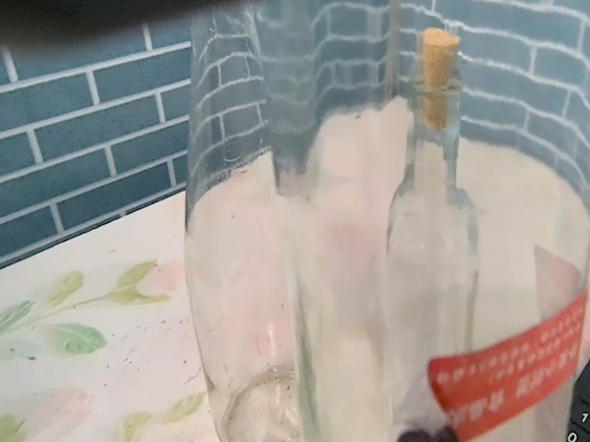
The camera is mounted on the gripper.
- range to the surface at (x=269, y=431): 40.2 centimetres
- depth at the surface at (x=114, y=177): 67.2 centimetres
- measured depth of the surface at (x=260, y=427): 40.1 centimetres
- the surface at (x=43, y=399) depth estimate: 45.6 centimetres
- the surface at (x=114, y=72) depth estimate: 61.9 centimetres
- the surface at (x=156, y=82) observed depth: 65.2 centimetres
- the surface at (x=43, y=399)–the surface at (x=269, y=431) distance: 16.7 centimetres
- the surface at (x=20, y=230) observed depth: 63.6 centimetres
